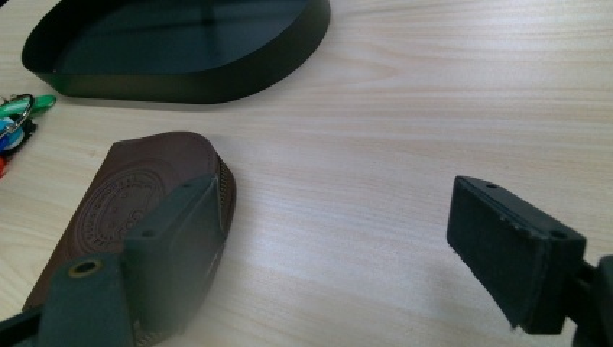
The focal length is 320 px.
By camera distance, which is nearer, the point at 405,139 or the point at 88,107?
the point at 405,139

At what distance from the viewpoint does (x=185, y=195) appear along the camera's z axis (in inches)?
3.25

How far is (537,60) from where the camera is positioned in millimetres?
170

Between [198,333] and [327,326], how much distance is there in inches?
2.38

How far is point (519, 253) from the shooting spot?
2.66 inches

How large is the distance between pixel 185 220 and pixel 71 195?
194 mm

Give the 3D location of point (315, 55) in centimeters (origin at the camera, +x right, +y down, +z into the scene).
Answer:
(0.7, -8.2, 21.9)

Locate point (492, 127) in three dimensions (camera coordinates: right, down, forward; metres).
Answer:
(0.094, -0.023, 0.157)

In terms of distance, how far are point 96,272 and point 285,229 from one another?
105 millimetres

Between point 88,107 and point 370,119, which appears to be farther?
point 88,107

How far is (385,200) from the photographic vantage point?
0.503 feet

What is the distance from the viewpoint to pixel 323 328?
0.431 ft

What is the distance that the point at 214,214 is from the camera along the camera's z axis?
0.091 m

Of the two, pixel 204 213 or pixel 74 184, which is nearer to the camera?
pixel 204 213

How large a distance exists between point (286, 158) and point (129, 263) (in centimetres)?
12.4

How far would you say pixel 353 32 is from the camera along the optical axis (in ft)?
0.725

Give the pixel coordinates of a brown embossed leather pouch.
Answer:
[136, 210]

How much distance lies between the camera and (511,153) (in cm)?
14.8
